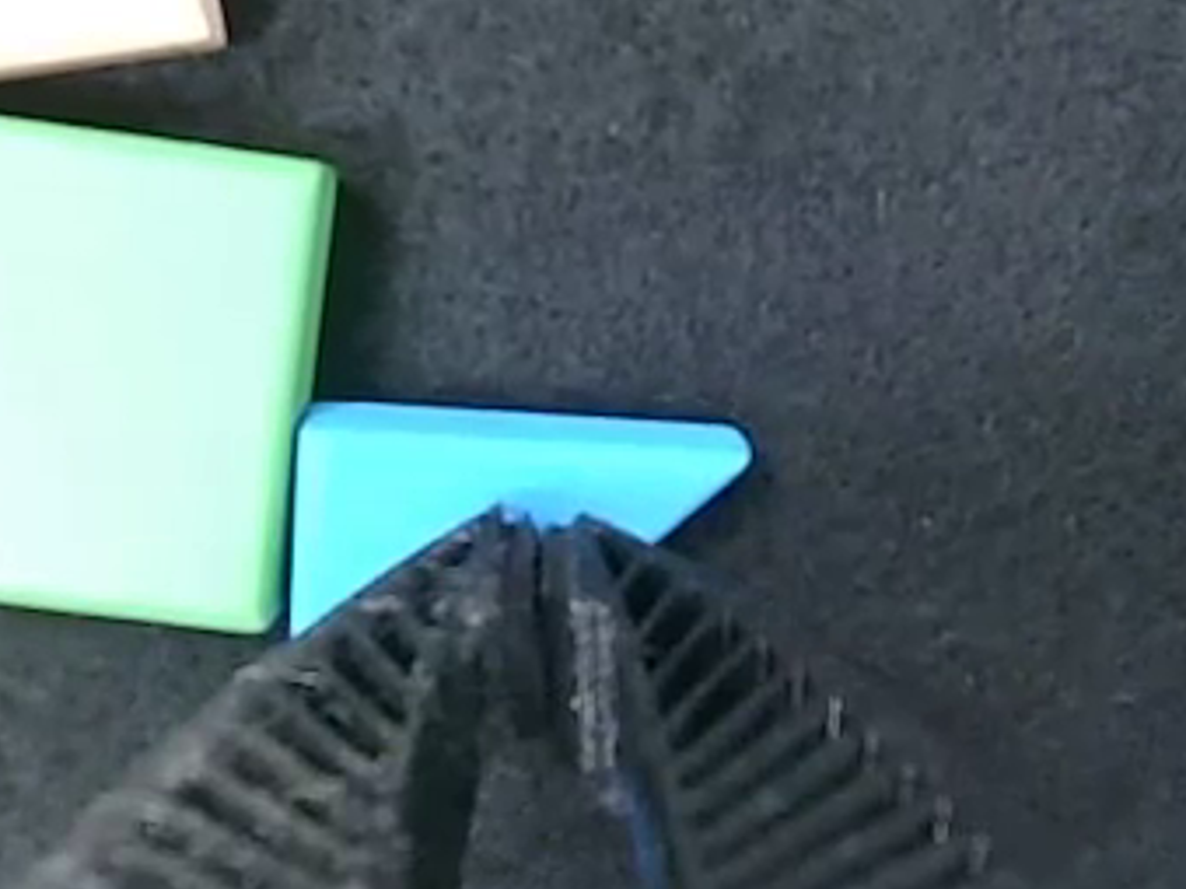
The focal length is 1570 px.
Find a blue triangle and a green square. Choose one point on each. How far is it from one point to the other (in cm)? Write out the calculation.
Blue triangle: at (390, 477), depth ≈ 12.2 cm
Green square: at (57, 320), depth ≈ 11.8 cm
Difference across the image ≈ 2.7 cm
Depth difference = 12.2 - 11.8 = 0.4 cm
Straight-line distance = √(difference across the image² + depth difference²) = √(2.7² + 0.4²) = 2.7 cm
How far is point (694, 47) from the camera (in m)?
0.128
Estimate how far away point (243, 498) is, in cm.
12.0
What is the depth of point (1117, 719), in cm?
13.6
